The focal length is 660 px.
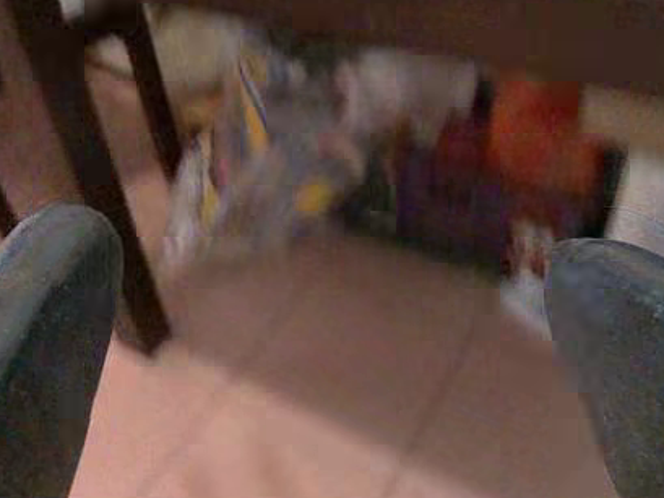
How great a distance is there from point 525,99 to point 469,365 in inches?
15.17

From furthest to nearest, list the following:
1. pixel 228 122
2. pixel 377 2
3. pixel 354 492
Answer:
pixel 228 122, pixel 354 492, pixel 377 2

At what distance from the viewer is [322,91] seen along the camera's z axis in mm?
1014

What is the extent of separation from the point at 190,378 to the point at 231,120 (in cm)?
39.3

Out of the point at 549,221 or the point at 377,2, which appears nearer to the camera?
the point at 377,2

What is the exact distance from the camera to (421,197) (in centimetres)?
107.1

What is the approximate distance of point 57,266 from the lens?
3.00 inches

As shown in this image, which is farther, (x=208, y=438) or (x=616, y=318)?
(x=208, y=438)

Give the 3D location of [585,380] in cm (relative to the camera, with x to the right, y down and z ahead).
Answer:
(3.5, 1.8, 9.5)

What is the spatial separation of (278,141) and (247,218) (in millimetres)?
159

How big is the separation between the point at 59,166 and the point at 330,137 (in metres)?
0.426

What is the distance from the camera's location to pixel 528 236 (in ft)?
3.340

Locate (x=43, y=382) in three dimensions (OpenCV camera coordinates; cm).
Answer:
(-3.1, 1.4, 7.0)

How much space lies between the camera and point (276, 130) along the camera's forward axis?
966 millimetres

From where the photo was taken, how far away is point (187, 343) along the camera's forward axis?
1.033 meters

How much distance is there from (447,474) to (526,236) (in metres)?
0.372

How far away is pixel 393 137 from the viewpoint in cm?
105.5

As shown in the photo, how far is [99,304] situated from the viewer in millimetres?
90

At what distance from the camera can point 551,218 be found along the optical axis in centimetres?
97.6

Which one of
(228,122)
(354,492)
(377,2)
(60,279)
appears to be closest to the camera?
(60,279)

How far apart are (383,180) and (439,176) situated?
0.101 m

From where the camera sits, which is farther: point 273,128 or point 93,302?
point 273,128

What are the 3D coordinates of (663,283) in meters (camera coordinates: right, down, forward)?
(0.039, 0.004, 0.081)
